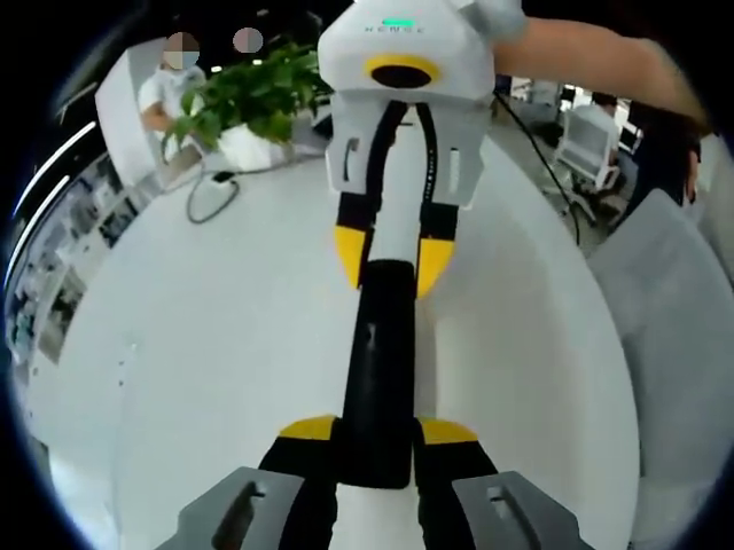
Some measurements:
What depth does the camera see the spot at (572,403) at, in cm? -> 14.4 cm
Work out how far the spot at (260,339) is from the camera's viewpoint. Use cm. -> 20.5 cm
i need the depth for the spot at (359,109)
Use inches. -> 4.2 in
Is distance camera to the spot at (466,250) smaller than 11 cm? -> No
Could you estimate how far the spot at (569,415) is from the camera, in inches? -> 5.5 in
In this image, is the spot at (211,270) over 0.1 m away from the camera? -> Yes
